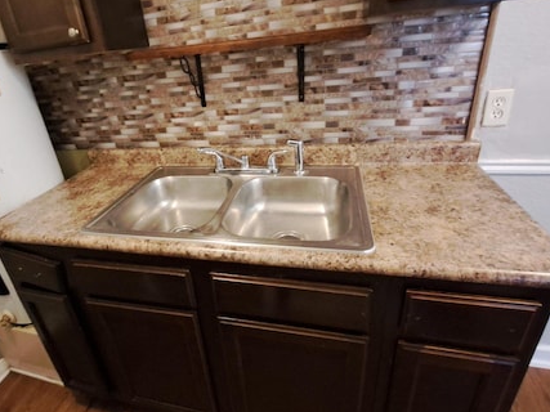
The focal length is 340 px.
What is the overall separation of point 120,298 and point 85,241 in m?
0.22

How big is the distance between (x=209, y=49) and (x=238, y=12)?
176 millimetres

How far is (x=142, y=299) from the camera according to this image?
0.99 meters

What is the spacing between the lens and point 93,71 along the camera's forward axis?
1333 mm

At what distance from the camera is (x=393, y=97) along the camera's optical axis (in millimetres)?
1254

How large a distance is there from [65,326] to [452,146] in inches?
59.8

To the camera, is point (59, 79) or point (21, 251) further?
point (59, 79)

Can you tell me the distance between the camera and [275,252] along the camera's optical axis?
838 millimetres

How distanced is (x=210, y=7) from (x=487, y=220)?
111cm

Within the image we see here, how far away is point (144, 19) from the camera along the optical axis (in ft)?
4.00

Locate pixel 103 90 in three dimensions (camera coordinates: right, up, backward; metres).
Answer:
(-0.76, 0.51, -1.37)

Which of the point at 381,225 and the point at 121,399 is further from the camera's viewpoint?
the point at 121,399

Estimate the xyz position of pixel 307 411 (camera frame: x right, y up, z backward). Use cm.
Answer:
(9, -64, -108)

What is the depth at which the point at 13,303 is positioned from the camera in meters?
1.34

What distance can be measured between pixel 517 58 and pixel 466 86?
0.16 meters

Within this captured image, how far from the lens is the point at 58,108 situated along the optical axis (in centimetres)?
143

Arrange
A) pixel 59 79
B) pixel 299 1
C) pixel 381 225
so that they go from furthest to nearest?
pixel 59 79, pixel 299 1, pixel 381 225

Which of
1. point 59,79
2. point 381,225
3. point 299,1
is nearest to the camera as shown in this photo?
point 381,225

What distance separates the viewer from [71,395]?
146 cm

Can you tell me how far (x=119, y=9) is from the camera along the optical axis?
1.06 meters

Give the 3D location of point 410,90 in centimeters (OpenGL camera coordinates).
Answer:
(45, 40, -124)

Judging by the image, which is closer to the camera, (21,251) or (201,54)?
(21,251)

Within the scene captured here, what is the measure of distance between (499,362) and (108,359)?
3.90 ft
